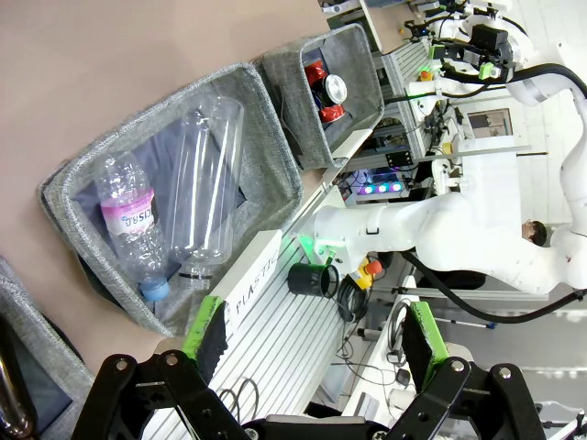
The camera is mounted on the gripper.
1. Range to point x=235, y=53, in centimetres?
49.7 cm.
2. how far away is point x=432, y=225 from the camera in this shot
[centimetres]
69.7 cm.
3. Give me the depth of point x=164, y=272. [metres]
0.397 m.
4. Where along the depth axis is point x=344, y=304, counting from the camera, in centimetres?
98.1 cm.
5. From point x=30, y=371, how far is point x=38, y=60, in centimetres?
34.0 cm.
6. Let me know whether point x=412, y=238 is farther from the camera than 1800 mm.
No.
